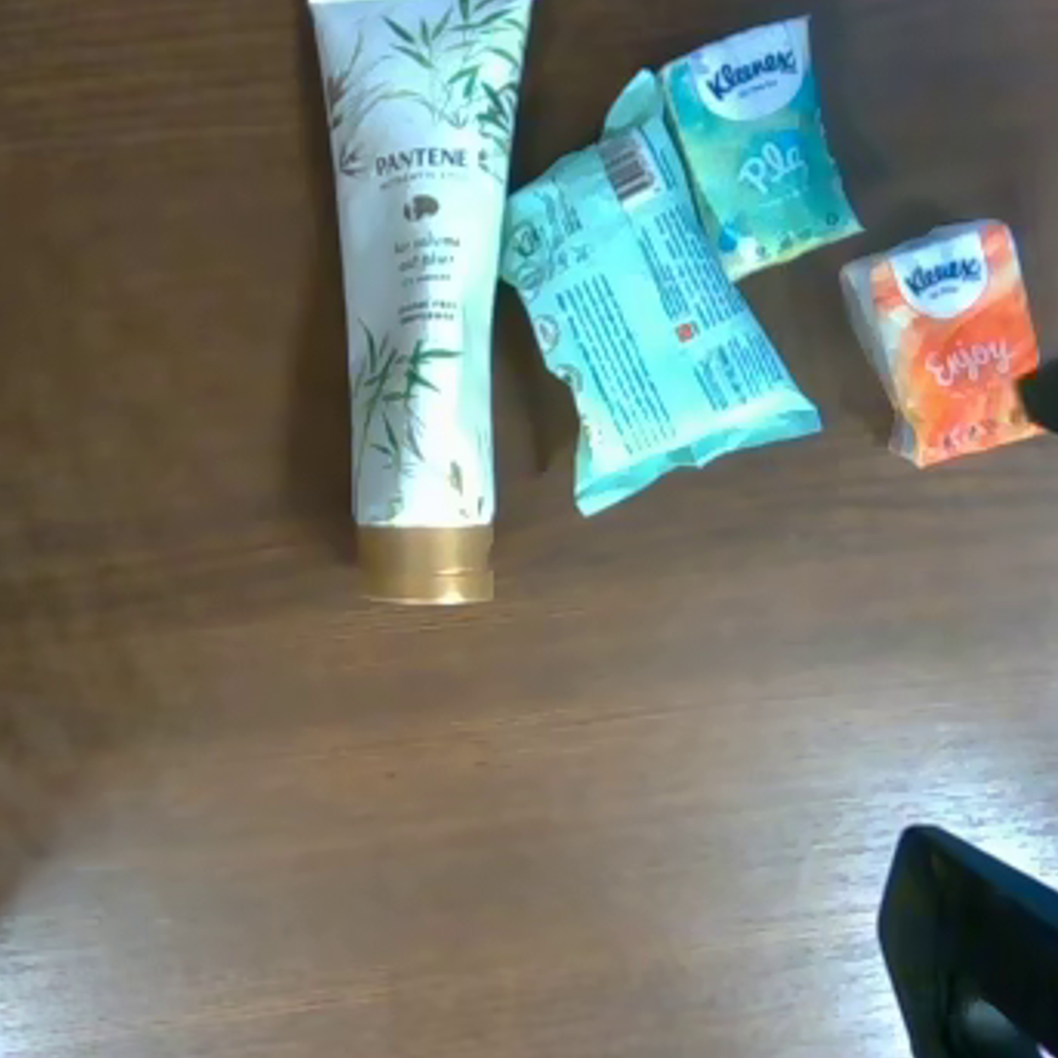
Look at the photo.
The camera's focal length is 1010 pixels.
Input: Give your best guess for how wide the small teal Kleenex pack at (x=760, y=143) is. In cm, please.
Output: It measures about 4.4 cm.
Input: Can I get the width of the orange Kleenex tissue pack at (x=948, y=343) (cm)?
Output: roughly 5.5 cm
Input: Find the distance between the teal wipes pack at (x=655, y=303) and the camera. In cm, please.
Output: Maybe 32.5 cm.
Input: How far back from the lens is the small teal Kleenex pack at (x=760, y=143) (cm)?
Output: Somewhere near 32.3 cm.
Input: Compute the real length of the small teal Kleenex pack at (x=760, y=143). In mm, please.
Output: Approximately 72 mm.
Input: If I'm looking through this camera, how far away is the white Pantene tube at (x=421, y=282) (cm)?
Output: The white Pantene tube at (x=421, y=282) sits about 32.1 cm away.
